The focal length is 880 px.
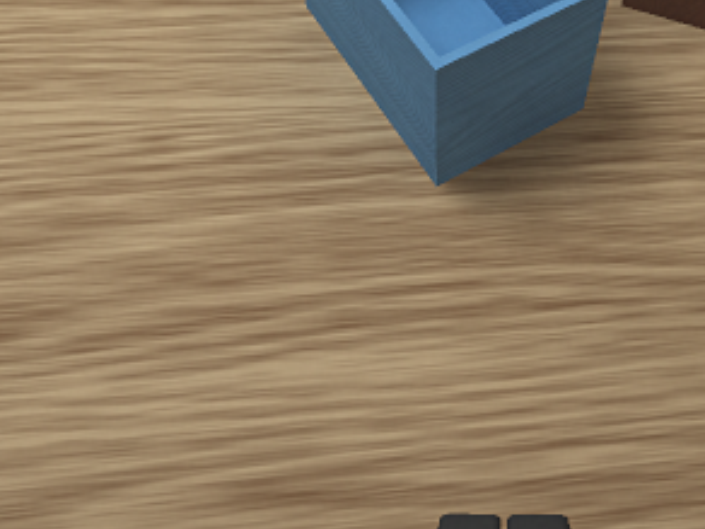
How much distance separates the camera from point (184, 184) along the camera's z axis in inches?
15.80

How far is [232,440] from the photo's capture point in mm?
350

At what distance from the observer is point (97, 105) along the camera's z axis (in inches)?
16.73

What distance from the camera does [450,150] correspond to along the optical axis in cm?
36.9
